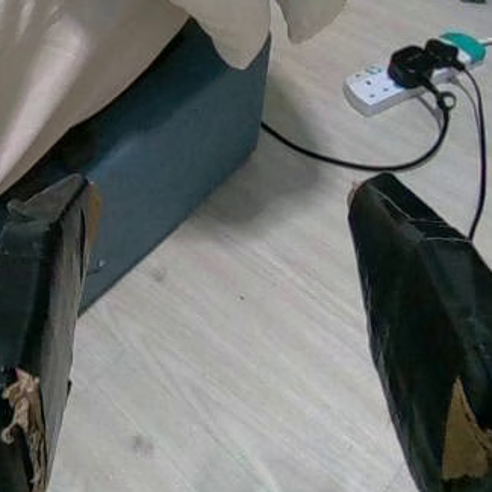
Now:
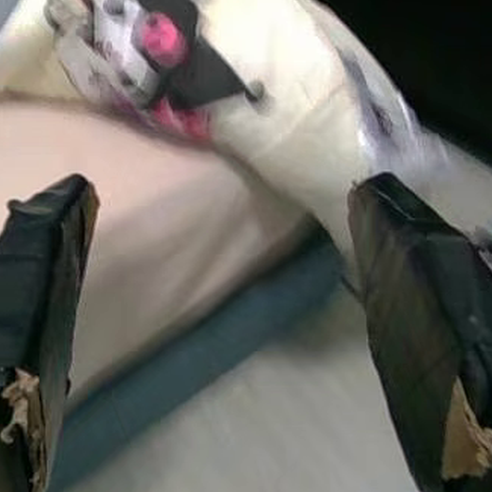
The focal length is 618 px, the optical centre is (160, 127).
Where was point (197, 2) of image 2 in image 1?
out of view
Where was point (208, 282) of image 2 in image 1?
[14, 131]
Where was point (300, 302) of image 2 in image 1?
[210, 162]
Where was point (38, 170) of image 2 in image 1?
out of view
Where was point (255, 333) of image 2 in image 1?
[152, 212]
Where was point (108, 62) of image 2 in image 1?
out of view
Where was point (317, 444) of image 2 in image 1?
[253, 336]
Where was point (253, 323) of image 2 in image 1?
[142, 196]
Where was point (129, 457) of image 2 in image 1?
hidden
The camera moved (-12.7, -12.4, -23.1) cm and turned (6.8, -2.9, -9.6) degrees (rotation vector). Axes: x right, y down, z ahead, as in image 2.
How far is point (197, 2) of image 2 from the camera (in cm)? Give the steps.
Same point in image 1: out of view, so can't triangulate
Depth by eye ≈ 56.9 cm
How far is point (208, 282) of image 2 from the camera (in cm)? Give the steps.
Same point in image 1: (14, 131)
Lens distortion: small
With the camera's turn undone = (14, 131) rotated by (-6.8, 2.9, 9.6) degrees = (41, 182)
Disparity in x = 41 − 208 = -167 px
Pixels from centre = 41 − 160 = -119 px
Depth = (focal length × move right − pixels from centre × move ahead) / disparity = (618 × (-12.7) − (-119) × (-23.1)) / (-167) = (-7848.6 − 2748.9) / (-167) = -10597.5 / (-167) = 63.5 cm
